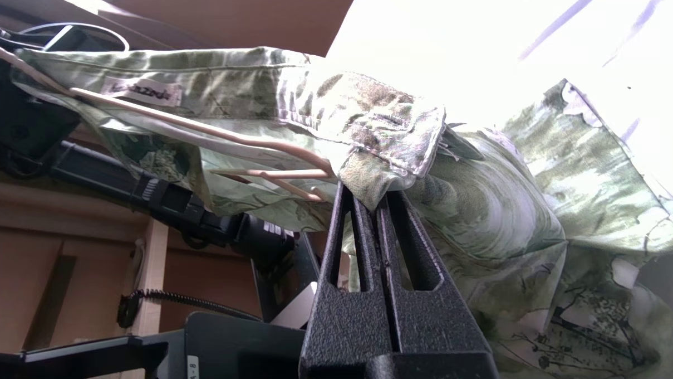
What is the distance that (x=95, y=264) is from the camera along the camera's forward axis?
1579 mm

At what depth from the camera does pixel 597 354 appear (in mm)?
230

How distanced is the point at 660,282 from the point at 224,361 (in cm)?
34.8

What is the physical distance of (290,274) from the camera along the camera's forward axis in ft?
2.193

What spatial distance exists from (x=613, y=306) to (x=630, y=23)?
0.209m

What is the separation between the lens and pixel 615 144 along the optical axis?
9.97 inches

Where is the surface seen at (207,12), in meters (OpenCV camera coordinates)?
(-0.515, -0.708, 1.441)

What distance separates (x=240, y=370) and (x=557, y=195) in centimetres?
32.3

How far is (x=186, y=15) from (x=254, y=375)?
1469 millimetres

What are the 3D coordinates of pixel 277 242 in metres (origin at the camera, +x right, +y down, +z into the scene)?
(-0.112, 0.101, 0.680)

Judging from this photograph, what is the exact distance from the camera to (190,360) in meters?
0.317

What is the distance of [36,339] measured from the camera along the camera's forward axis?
4.157 feet

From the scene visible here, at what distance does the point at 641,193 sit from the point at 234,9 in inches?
61.79

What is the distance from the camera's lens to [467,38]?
398 mm

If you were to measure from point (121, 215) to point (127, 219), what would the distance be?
32 millimetres

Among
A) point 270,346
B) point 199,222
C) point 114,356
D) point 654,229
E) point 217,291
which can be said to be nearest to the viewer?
point 654,229

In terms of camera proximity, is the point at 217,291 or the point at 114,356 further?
the point at 217,291

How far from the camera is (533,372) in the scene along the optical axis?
9.92 inches

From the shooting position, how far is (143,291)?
1119 mm

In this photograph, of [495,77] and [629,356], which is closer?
[629,356]

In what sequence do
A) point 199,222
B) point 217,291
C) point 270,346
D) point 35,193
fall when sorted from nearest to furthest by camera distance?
point 270,346 → point 199,222 → point 35,193 → point 217,291

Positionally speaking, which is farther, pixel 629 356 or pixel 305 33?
pixel 305 33

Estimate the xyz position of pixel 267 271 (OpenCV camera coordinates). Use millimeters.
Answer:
(-135, 160, 703)
